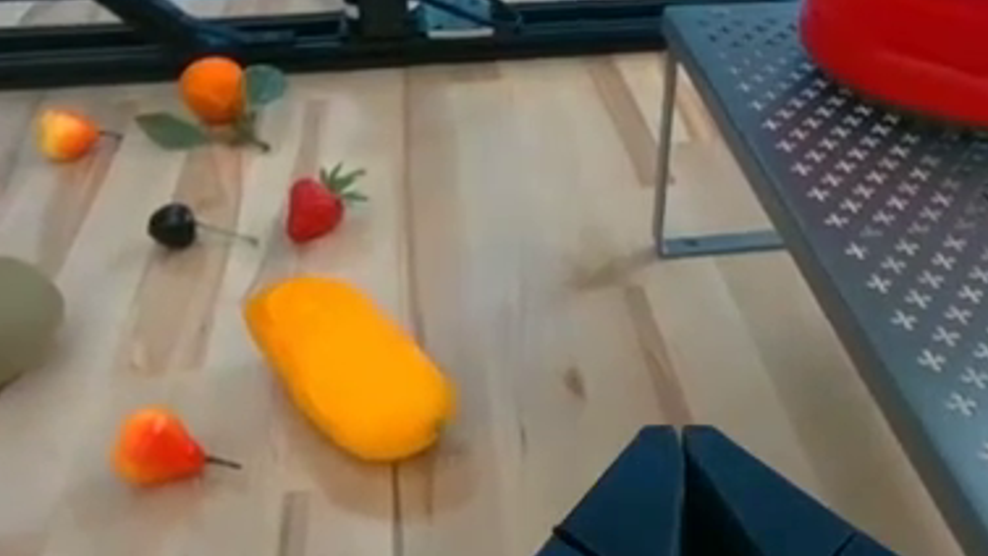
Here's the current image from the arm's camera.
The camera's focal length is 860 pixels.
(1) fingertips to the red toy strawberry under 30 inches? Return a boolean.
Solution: true
